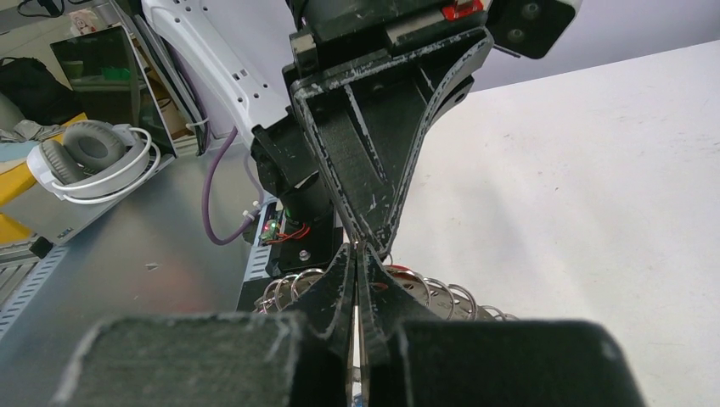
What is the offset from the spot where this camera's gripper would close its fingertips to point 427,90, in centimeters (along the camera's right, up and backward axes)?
(3.1, 6.9, -1.1)

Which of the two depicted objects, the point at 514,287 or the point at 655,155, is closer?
the point at 514,287

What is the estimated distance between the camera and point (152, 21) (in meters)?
0.401

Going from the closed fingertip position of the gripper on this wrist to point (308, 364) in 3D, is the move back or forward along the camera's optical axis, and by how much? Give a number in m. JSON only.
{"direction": "back", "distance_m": 0.110}

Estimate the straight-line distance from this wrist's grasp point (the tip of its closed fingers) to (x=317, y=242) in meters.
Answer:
0.319

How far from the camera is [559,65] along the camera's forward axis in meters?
0.707

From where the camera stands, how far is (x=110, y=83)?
27.00 inches

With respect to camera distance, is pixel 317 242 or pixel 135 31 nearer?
pixel 317 242

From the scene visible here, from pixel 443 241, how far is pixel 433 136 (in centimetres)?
22.6

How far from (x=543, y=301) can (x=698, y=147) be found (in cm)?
31.2

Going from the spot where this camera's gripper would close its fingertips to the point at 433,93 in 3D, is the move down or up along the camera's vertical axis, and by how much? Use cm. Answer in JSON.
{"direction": "up", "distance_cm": 6.7}

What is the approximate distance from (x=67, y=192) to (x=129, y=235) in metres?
0.151

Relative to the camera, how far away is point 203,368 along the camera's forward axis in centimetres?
3.0

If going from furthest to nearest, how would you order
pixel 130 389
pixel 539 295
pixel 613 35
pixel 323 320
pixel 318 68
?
pixel 613 35 → pixel 539 295 → pixel 318 68 → pixel 323 320 → pixel 130 389

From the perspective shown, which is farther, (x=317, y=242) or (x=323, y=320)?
(x=317, y=242)

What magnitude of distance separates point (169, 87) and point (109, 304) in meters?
0.399

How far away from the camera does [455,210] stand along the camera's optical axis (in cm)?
45.8

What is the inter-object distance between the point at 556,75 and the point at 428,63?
60.5 centimetres

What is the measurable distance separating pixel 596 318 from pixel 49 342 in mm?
612

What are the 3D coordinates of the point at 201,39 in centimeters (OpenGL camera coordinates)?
(-17.0, 17.9, -39.0)

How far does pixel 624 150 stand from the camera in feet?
1.548

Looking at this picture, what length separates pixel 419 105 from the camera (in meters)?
0.161

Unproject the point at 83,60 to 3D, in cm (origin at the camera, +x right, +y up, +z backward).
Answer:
(-52.5, 27.7, -68.7)

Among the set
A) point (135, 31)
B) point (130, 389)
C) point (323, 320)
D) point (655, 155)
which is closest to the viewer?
point (130, 389)

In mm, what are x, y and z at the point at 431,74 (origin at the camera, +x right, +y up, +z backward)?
(32, 59, -163)

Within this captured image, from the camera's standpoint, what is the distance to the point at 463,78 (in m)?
0.178

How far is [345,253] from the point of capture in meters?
0.129
